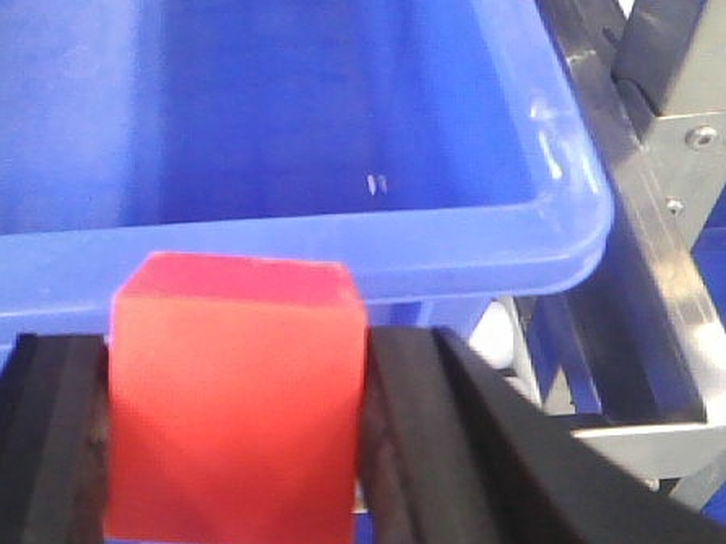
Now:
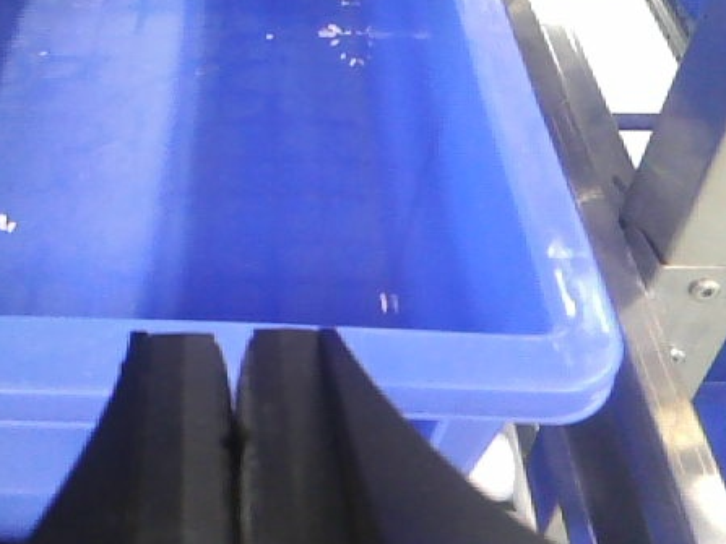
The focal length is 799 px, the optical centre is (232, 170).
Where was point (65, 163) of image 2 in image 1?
[31, 72]
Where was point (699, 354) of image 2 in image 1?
[698, 203]
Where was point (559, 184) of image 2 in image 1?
[541, 41]
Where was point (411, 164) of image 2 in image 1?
[390, 37]
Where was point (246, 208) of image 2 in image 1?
[223, 101]
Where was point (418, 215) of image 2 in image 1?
[399, 90]
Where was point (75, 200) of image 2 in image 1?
[45, 110]
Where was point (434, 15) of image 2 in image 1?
out of view
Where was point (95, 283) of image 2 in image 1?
[74, 193]
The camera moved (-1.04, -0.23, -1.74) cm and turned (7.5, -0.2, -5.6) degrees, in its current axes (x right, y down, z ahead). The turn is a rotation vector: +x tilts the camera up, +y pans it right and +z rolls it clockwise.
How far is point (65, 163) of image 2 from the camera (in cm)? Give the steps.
In image 1: (31, 72)
Lens distortion: small
Corrected for the turn = (31, 72) rotated by (-7.5, 0.2, 5.6) degrees = (41, 158)
Disparity in x = 41 - 65 = -24 px
Pixels from centre = 41 - 232 = -191 px
Depth = (focal length * move right - pixels from centre * move ahead) / disparity = (799 * (-1.04) - (-191) * (-1.74)) / (-24) = (-830.96 - 332.34) / (-24) = -1163.3 / (-24) = 48.5 cm
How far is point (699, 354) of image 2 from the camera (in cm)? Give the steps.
In image 1: (698, 203)
Lens distortion: small
Corrected for the turn = (698, 203) rotated by (-7.5, 0.2, 5.6) degrees = (699, 356)
Disparity in y = 356 - 354 = 2 px, too small to triangulate
Depth ≈ 42.6 cm
